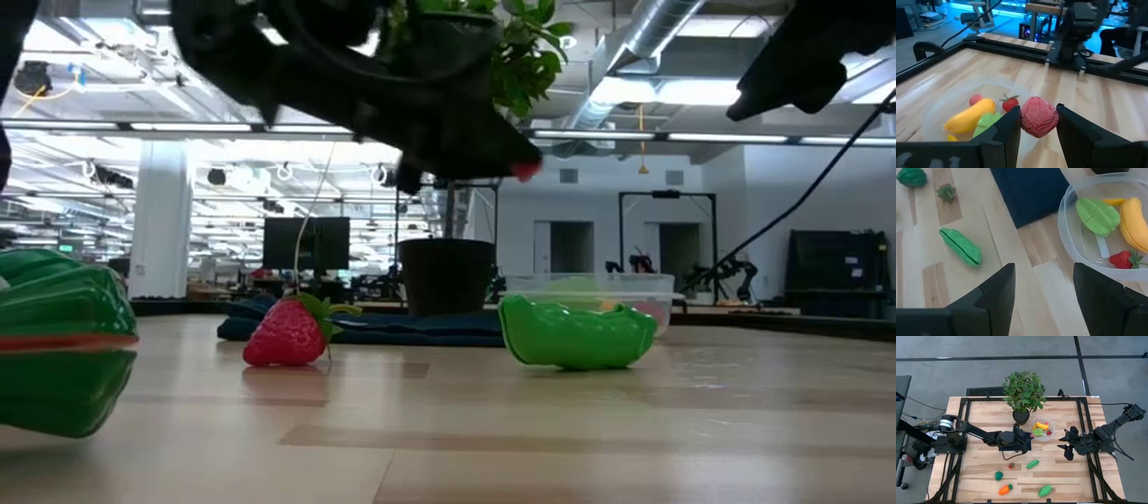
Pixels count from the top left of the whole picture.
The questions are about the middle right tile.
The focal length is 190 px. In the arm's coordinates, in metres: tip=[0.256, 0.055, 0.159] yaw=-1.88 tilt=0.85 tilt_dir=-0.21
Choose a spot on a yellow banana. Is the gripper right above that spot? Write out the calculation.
Yellow banana: pixel (1136, 224)
Going straight down, the gripper lands at: (1048, 310)
Error right in the picture ≈ 0.136 m
Error up in the picture ≈ 0.114 m
Picture right, in the arm's axes = (cos(yaw), sin(yaw)) = (cos(-1.88), sin(-1.88)) = (-0.304, -0.953)
Picture up, in the arm's axes = (-sin(yaw), cos(yaw)) = (0.953, -0.304)
Move = error right * picture right + error up * picture up = 0.136 * (-0.304, -0.953) + 0.114 * (0.953, -0.304) = (0.067, -0.164) m
Goal = tip + move = (0.256, 0.055) + (0.067, -0.164) = (0.323, -0.109) m
Distance to move = sqrt(0.067^2 + (-0.164)^2) = 0.177 m
Lined up (within 0.02 m)? 0.177 >= 0.02, so no
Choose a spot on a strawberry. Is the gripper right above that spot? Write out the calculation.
Strawberry: pixel (1121, 258)
Going straight down, the gripper lands at: (1048, 310)
Error right in the picture ≈ 0.105 m
Error up in the picture ≈ 0.064 m
Picture right, in the arm's axes = (cos(yaw), sin(yaw)) = (cos(-1.88), sin(-1.88)) = (-0.304, -0.953)
Picture up, in the arm's axes = (-sin(yaw), cos(yaw)) = (0.953, -0.304)
Move = error right * picture right + error up * picture up = 0.105 * (-0.304, -0.953) + 0.064 * (0.953, -0.304) = (0.029, -0.120) m
Goal = tip + move = (0.256, 0.055) + (0.029, -0.120) = (0.285, -0.065) m
Distance to move = sqrt(0.029^2 + (-0.120)^2) = 0.123 m
Lined up (within 0.02 m)? 0.123 >= 0.02, so no
